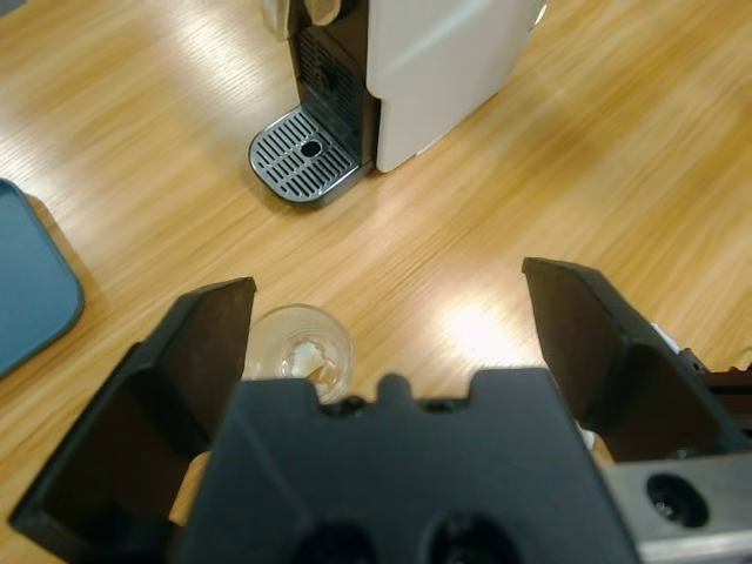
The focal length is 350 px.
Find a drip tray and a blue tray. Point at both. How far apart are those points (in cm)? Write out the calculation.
Drip tray: at (296, 158), depth ≈ 31.0 cm
Blue tray: at (40, 288), depth ≈ 28.5 cm
Gap in the image plane ≈ 23.9 cm
Depth gap = 31.0 − 28.5 = 2.5 cm
Total distance = √(gap in the image plane² + depth gap²) = √(23.9² + 2.5²) = 24.0 cm
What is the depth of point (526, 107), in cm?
37.5
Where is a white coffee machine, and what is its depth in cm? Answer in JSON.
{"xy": [393, 71], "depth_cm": 22.2}
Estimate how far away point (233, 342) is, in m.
0.105
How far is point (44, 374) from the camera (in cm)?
27.5
